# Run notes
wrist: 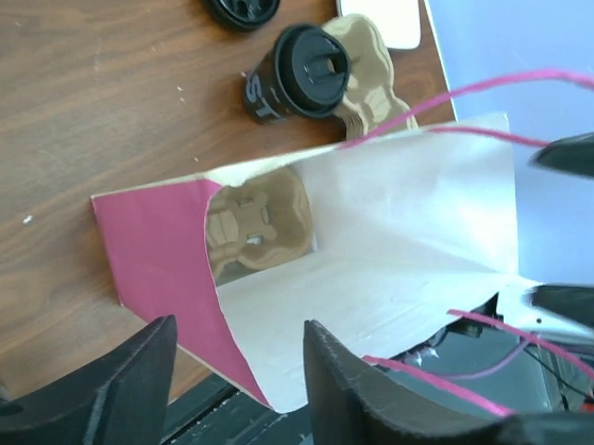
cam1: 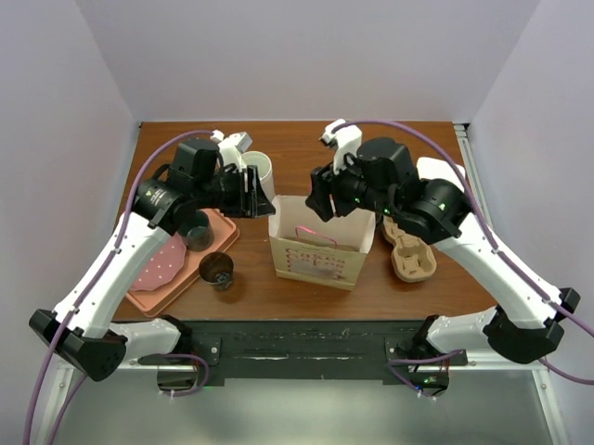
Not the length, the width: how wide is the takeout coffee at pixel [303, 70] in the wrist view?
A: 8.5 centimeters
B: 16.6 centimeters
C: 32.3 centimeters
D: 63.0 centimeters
A

